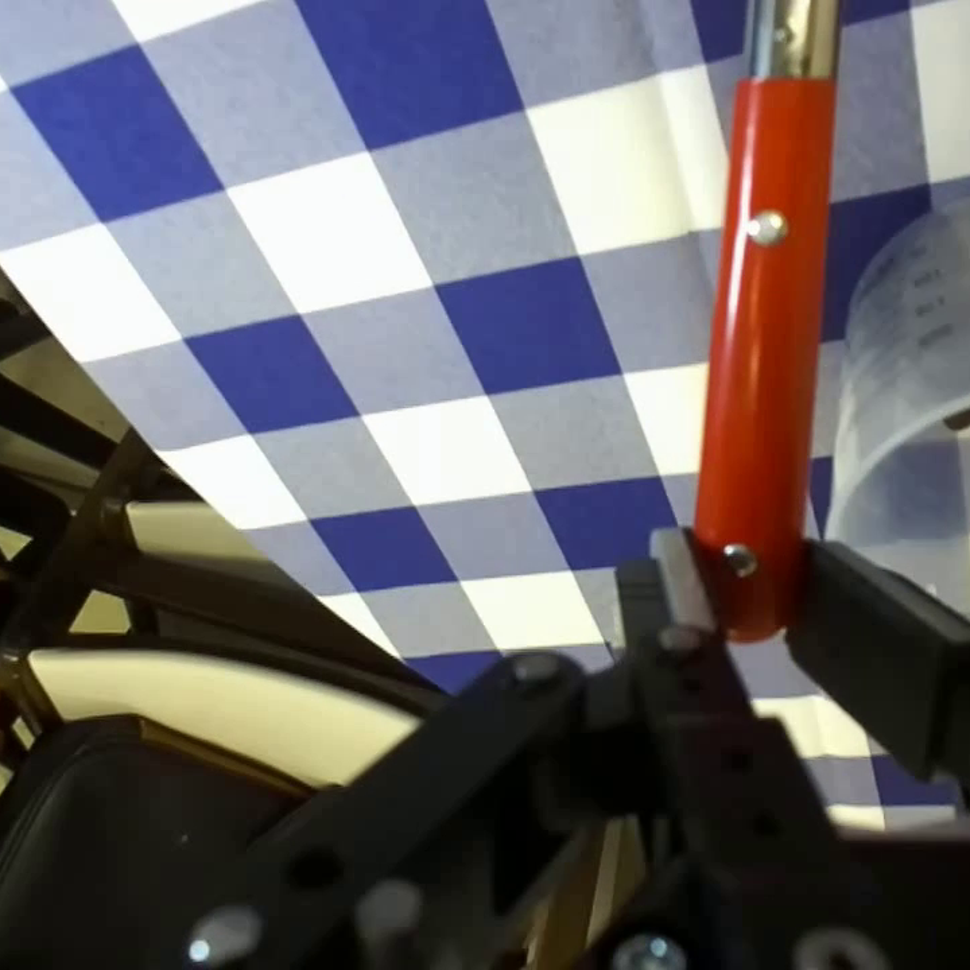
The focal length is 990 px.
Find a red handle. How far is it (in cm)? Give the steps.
Position in the image: (752, 489)
Endpoints: (740, 641), (784, 78)
Span in the image = sqrt((784 - 740)^2 + (641 - 78)^2) = 565 px
Real span: about 8.7 cm
Distance from the camera = focal length * real span / span in the image = 990 * 8.7 / 565 = 15.2 cm
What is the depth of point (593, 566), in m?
0.36
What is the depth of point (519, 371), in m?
0.30
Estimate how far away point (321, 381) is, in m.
0.32
